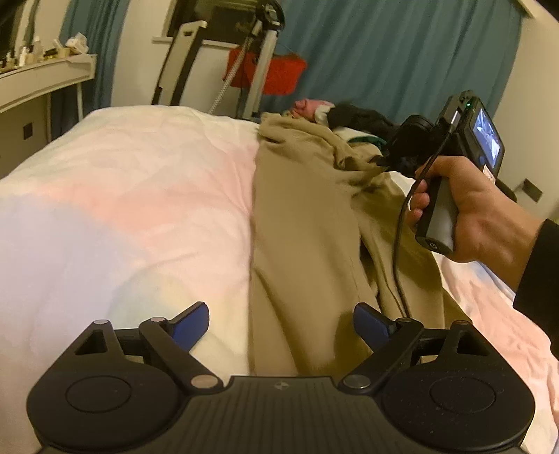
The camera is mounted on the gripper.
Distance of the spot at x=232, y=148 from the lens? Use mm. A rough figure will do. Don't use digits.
Three hundred sixty-four millimetres.
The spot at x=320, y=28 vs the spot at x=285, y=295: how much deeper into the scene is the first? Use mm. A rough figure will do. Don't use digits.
Eight hundred sixty-one millimetres.
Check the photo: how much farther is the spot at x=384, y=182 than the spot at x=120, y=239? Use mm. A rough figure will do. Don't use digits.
One hundred eighty-two millimetres.
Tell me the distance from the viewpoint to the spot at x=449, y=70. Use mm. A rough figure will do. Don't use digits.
One thousand fifty millimetres.
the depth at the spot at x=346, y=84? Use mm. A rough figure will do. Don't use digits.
One thousand two hundred forty-one millimetres.
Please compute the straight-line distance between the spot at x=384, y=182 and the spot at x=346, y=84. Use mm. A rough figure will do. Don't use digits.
One thousand two hundred three millimetres.
